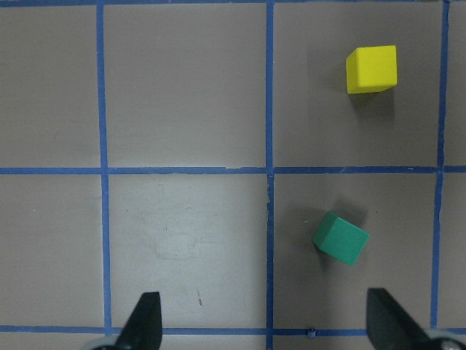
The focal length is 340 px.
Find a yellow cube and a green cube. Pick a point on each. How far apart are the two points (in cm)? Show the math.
Yellow cube: pixel (371, 65), depth ≈ 42.4 cm
Green cube: pixel (338, 238), depth ≈ 43.6 cm
Gap across the image ≈ 22.2 cm
Depth gap = 43.6 − 42.4 = 1.2 cm
Straight-line distance = √(gap across the image² + depth gap²) = √(22.2² + 1.2²) = 22.2 cm
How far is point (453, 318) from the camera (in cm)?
49.4
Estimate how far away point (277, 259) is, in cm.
49.3
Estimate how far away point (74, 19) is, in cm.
47.5
